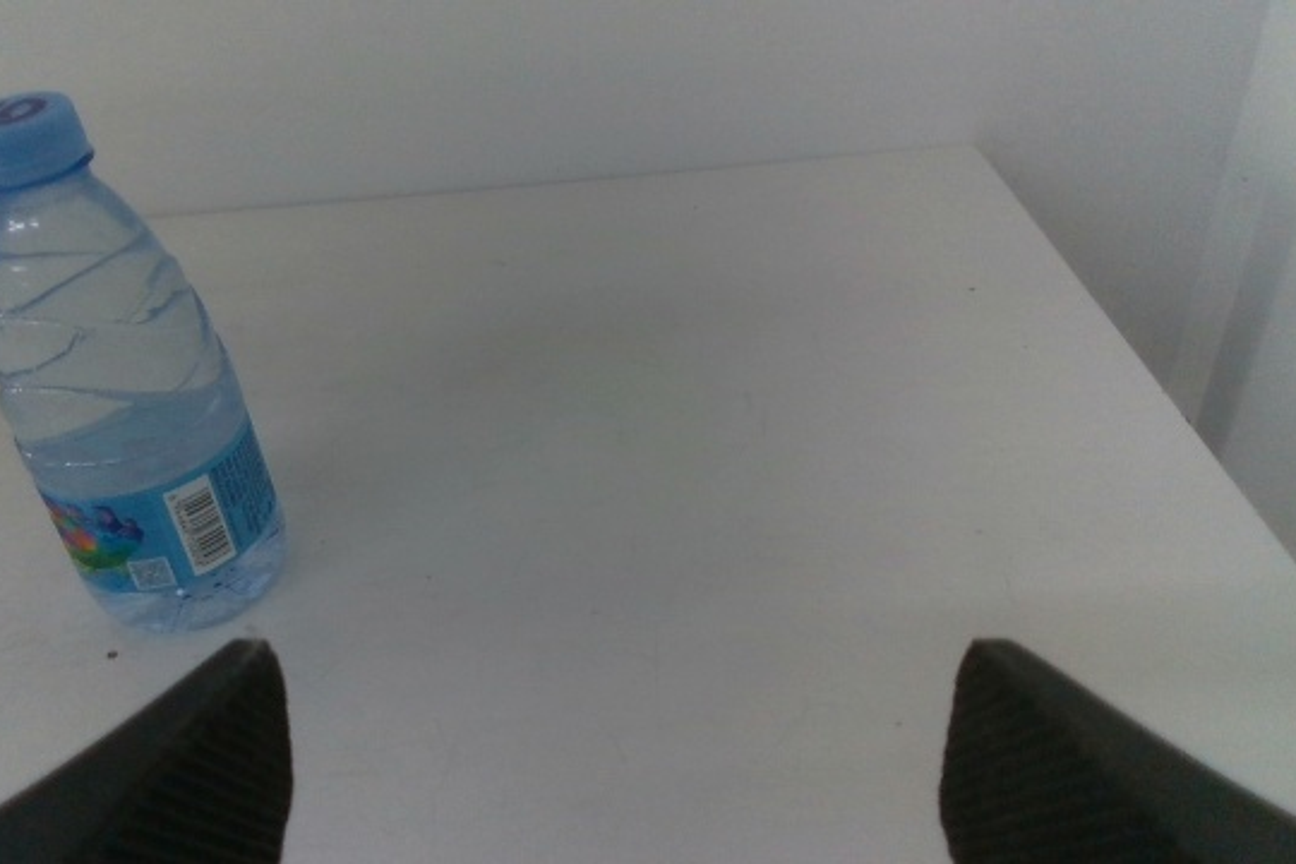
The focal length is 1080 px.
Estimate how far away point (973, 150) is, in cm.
60.7
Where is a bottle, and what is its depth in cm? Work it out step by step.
Pixel: (109, 358)
Edge pixels: (0, 102), (212, 621)
Size in pixels = √((212 - 0)² + (621 - 102)²) = 561 px
Physical size ≈ 16.4 cm
Distance = focal length · physical size / size in pixels = 1080 · 16.4 / 561 = 31.6 cm
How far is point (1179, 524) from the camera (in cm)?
34.9
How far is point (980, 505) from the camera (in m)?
0.365
